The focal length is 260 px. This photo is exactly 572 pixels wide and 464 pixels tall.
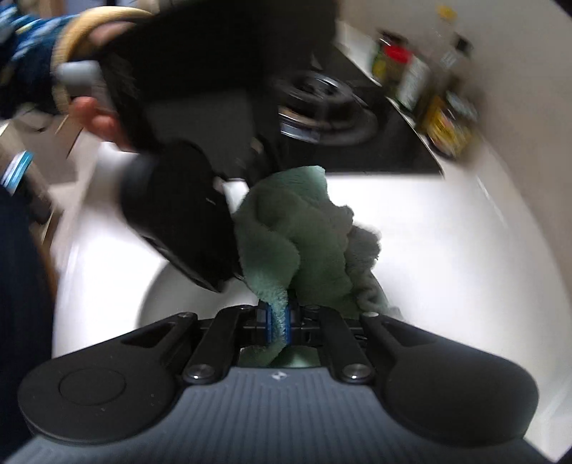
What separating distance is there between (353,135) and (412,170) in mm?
99

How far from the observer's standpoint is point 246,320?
9.5 cm

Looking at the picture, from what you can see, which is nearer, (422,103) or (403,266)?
(403,266)

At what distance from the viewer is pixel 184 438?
3.4cm

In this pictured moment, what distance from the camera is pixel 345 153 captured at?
0.34 m

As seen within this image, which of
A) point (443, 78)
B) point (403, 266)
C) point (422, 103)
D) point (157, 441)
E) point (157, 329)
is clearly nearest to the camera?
point (157, 441)

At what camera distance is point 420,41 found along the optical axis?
1.378 feet

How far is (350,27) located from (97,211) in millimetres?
881

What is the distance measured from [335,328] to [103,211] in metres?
0.29

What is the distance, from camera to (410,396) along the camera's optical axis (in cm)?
4.3

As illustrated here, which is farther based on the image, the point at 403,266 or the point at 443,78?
the point at 443,78

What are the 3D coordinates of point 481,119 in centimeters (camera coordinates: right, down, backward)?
(35.6, -19.5, -33.4)

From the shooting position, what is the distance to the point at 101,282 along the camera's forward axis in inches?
8.56

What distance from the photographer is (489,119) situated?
31.8 cm

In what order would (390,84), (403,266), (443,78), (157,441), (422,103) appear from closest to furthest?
(157,441)
(403,266)
(443,78)
(422,103)
(390,84)

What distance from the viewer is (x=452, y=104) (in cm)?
31.7

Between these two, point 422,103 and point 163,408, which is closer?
point 163,408

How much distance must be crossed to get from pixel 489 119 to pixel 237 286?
18.56 inches

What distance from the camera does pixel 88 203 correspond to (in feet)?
0.88

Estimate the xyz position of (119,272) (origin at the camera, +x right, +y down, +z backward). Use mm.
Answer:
(-154, 41, -226)

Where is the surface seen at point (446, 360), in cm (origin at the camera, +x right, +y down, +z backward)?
(4.3, 3.3, -5.2)

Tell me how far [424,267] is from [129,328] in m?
0.30

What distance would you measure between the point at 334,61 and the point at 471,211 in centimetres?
48.0
